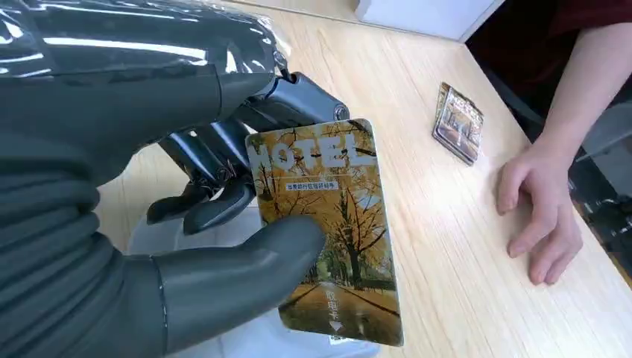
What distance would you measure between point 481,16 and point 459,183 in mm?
253

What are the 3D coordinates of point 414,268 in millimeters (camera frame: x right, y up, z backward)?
(62, -58, -211)

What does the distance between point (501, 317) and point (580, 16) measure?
36.5 cm

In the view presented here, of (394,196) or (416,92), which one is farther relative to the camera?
(416,92)

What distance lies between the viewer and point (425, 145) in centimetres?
28.7

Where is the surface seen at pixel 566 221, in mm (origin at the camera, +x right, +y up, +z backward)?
(214, -36, -276)

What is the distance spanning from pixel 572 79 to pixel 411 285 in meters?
0.314

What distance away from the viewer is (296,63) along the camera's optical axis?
0.260 meters

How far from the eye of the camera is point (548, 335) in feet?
0.768

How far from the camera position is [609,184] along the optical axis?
1700mm

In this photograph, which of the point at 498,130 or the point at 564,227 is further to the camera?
the point at 498,130

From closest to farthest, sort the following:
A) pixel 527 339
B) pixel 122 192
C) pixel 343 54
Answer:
1. pixel 122 192
2. pixel 527 339
3. pixel 343 54

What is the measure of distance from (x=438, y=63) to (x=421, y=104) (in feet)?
0.305

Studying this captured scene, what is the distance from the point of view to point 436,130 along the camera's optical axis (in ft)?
0.983

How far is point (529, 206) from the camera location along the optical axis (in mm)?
314

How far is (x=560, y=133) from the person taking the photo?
0.319 metres

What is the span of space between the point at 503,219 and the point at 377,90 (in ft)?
0.534

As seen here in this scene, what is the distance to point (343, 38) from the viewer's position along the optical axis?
312 millimetres

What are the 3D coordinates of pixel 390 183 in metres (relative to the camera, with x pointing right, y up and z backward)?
(0.052, -0.002, -0.241)

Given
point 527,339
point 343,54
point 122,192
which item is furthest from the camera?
point 343,54

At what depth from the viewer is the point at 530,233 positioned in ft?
0.865

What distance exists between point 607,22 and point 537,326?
340 millimetres

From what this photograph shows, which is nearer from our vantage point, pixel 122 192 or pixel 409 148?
pixel 122 192
